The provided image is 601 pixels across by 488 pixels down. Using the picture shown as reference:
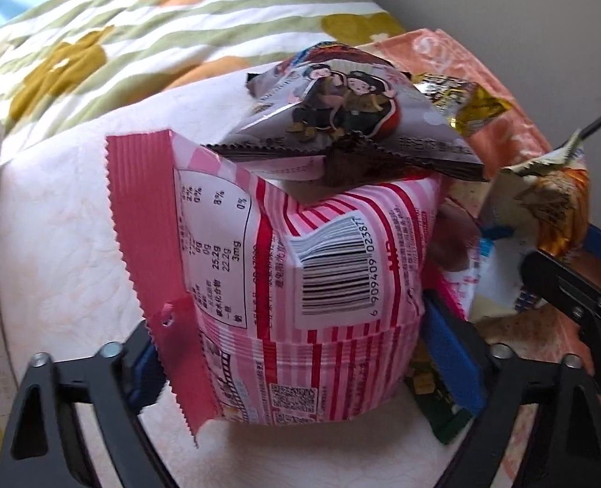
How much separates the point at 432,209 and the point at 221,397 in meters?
0.104

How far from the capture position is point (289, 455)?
0.121 meters

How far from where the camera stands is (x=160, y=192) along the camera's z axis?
0.077 metres

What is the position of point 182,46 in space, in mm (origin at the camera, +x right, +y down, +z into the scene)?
(-242, -385, 448)

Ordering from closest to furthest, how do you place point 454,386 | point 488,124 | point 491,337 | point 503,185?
point 454,386
point 503,185
point 491,337
point 488,124

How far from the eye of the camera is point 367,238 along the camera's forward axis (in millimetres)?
81

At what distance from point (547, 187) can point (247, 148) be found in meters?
0.148

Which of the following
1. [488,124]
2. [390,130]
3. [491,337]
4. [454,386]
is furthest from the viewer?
[488,124]

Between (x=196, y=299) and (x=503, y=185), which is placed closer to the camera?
(x=196, y=299)

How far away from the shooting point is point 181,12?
49.2cm

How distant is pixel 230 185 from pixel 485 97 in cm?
22.0

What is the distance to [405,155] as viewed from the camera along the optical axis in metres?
0.103

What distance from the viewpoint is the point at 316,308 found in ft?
0.257

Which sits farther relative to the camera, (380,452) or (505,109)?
(505,109)

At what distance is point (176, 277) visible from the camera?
0.281 ft

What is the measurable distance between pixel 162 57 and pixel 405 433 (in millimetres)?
638

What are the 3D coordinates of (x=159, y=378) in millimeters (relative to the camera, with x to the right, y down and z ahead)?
(-45, 44, 79)

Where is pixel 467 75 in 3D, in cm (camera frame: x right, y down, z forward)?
(16.9, -16.6, 22.1)

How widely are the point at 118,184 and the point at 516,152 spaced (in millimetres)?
275

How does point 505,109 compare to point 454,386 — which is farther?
point 505,109

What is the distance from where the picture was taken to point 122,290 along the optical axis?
0.135m

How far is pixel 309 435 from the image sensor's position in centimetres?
12.6

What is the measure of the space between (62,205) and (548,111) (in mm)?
834
